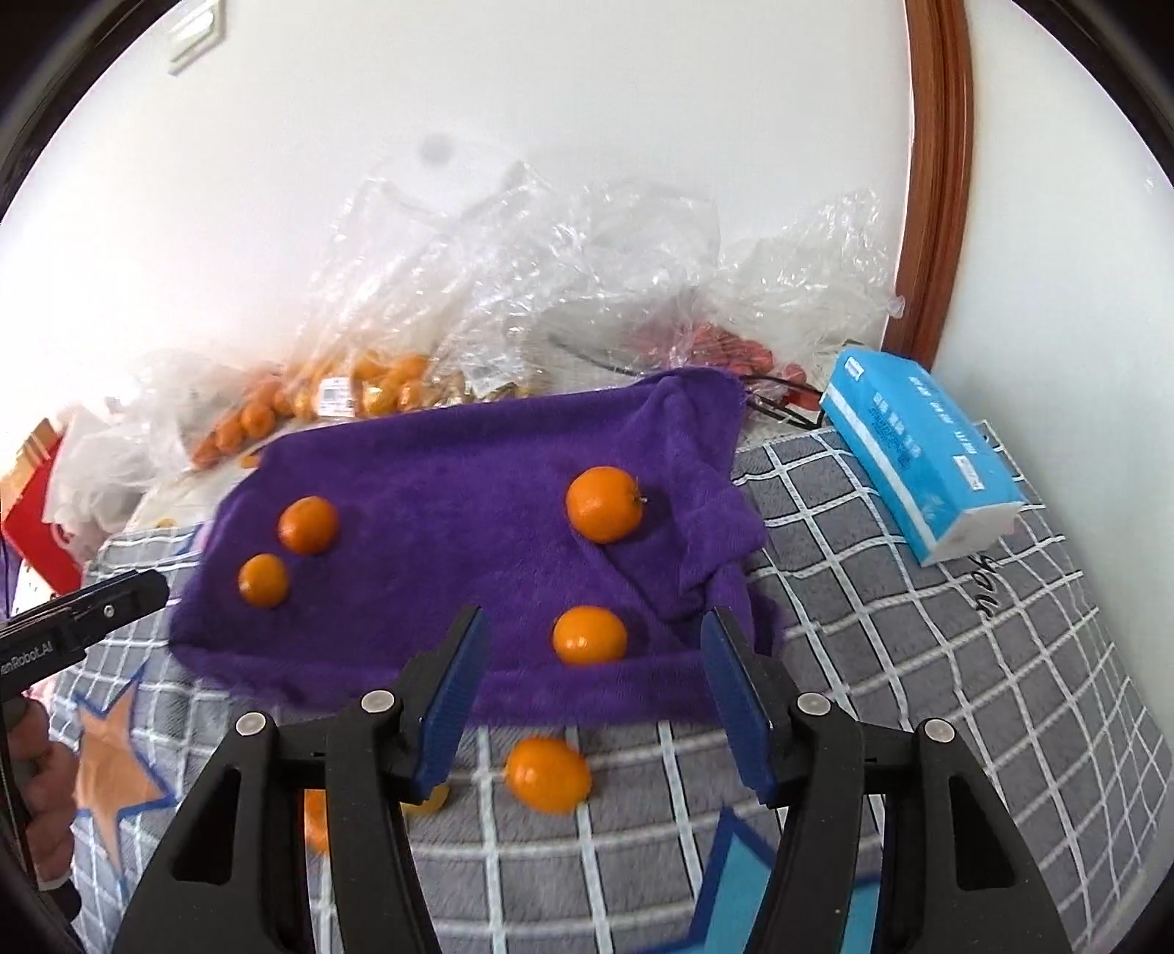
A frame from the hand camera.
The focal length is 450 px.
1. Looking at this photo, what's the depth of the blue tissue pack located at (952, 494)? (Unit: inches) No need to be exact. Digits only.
8
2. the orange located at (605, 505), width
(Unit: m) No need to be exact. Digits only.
0.04
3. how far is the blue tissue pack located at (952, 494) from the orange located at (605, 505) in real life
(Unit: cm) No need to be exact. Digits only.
19
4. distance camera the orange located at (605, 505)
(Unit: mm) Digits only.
236
